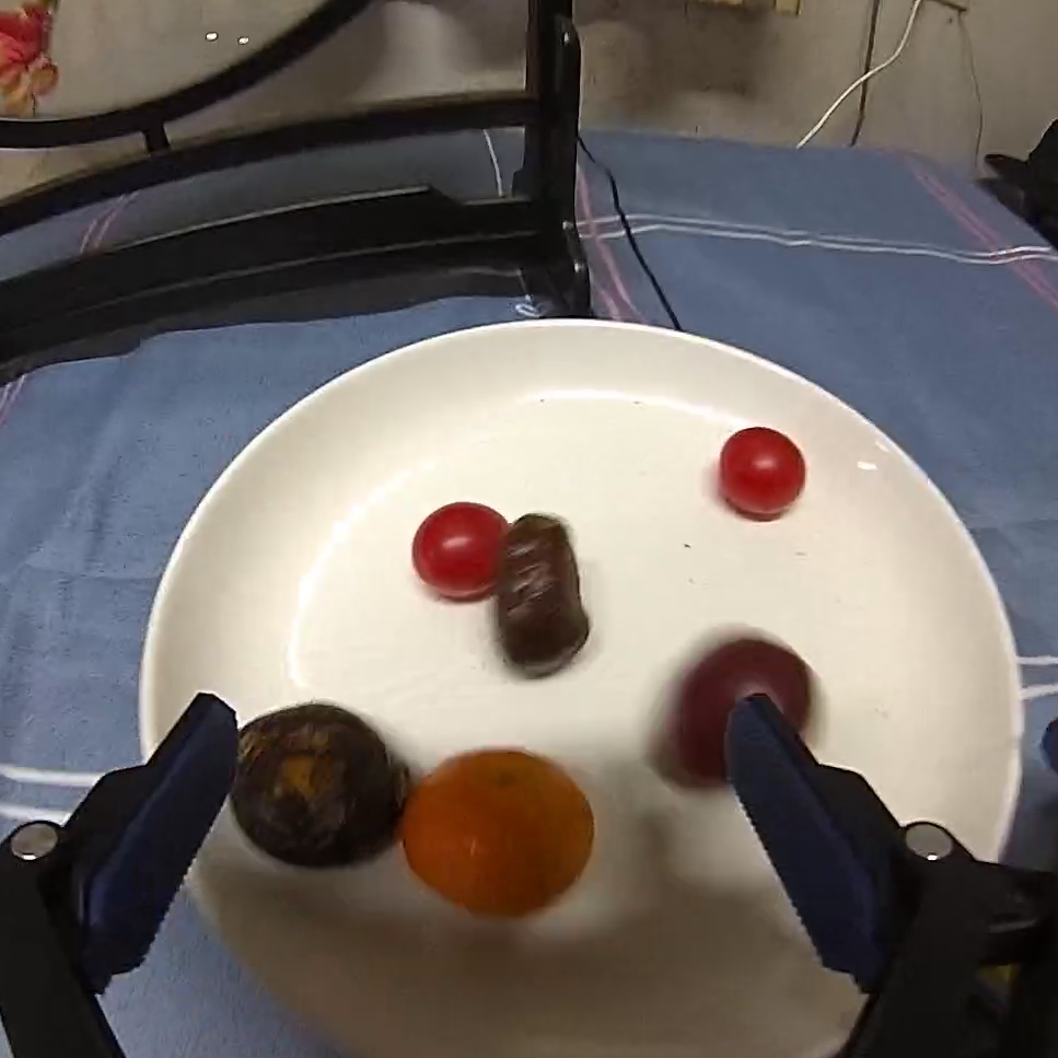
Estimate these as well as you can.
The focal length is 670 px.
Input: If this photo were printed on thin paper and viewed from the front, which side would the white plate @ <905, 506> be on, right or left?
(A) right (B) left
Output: (A) right
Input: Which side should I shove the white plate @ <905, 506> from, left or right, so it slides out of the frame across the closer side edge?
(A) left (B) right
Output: (A) left
